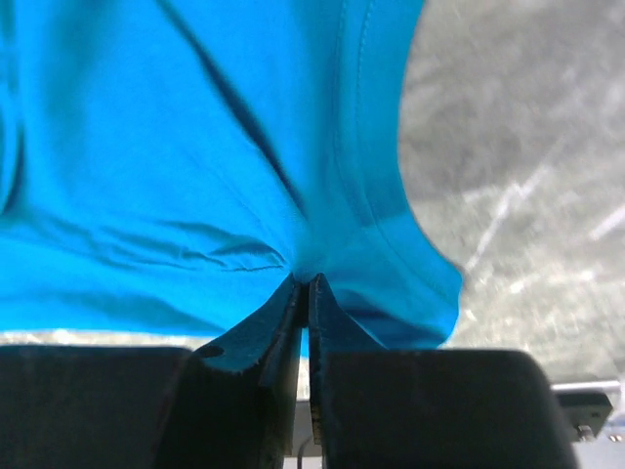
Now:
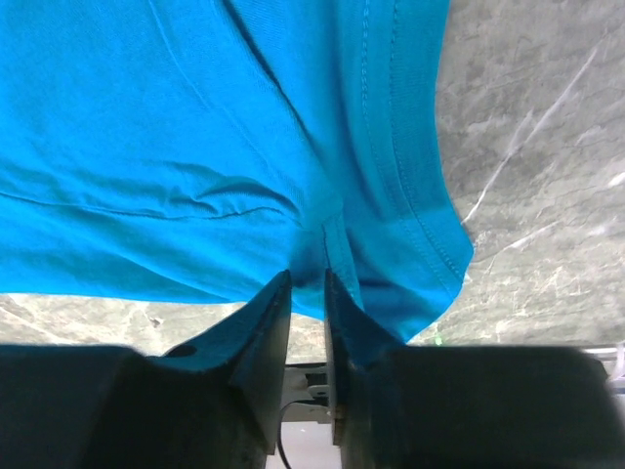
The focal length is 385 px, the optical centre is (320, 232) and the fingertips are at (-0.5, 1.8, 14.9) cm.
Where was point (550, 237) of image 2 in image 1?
[544, 282]
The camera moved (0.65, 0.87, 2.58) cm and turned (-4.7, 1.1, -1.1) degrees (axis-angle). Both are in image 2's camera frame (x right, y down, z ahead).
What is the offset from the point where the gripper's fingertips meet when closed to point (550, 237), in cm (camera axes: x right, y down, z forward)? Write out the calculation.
Match in image 1: (544, 282)
Lens distortion: small
With the camera's turn undone = (544, 282) rotated by (4.7, -1.1, 1.1) degrees = (532, 254)
Shift in x = 532 - 550 = -18 px
Pixels from centre = 532 - 320 = 212 px
Depth = (focal length · move right - pixels from centre · move ahead) / shift = (385 · 0.65 - 212 · 2.58) / (-18) = (250.25 - 546.96) / (-18) = -296.71 / (-18) = 16.5 cm
Right of the camera = (x - centre x) · depth / focal length = (550 - 320) · 16.5 / 385 = 9.9 cm
Down from the camera = (y - centre y) · depth / focal length = (237 - 232) · 16.5 / 385 = 0.2 cm
Offset = (right, down, depth) - fingertips = (9.9, 0.2, 16.5) - (-0.5, 1.8, 14.9) = (10.4, -1.6, 1.6) cm
Would closing now pinch that exact spot? no
